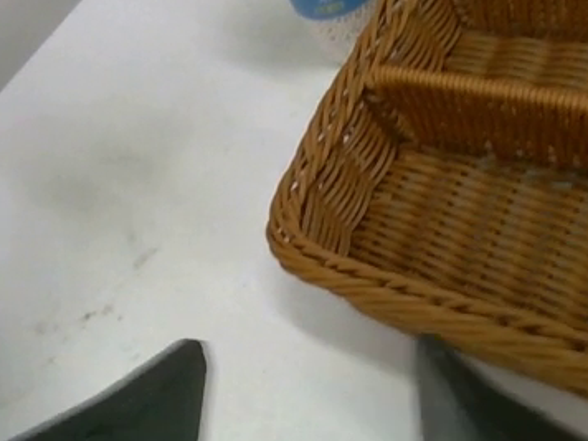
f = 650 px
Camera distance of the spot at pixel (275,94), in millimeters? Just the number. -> 428
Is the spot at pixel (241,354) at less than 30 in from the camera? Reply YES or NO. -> YES
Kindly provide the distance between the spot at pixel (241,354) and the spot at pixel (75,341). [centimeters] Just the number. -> 12.1
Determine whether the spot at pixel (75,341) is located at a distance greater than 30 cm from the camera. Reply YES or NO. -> YES
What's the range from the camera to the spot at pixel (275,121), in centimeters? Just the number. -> 41.5
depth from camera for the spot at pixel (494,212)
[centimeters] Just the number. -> 30.2
